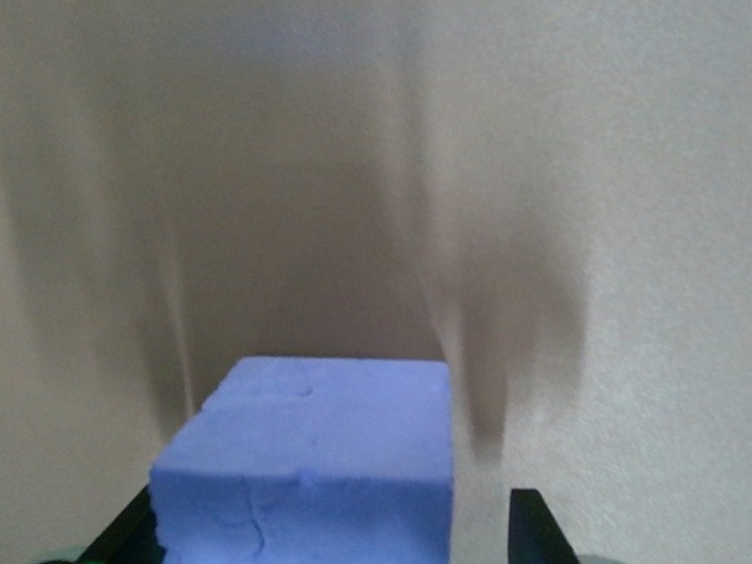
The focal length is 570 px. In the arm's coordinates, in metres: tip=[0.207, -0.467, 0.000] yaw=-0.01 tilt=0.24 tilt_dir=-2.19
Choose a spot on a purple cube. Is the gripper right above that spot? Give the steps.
Purple cube: at (306, 508)
Where the gripper would land: (350, 496)
Gap right in the image ≈ 0.004 m
Gap up in the image ≈ 0.038 m (as if seen from straight overhead; perspective puts the point's pixel below the landing spot)
Image right, in the arm's axes = (cos(yaw), sin(yaw)) = (cos(-0.01), sin(-0.01)) = (1.000, -0.010)
Image up, in the arm's axes = (-sin(yaw), cos(yaw)) = (0.010, 1.000)
Move = gap right × image right + gap up × image up = 0.004 × (1.000, -0.010) + 0.038 × (0.010, 1.000) = (0.004, 0.038) m
New position = tip + move = (0.207, -0.467) + (0.004, 0.038) = (0.211, -0.429) m
Distance to move = √(0.004² + 0.038²) = 0.038 m
Lined up (within 0.02 m)? 0.038 ≥ 0.02, so no
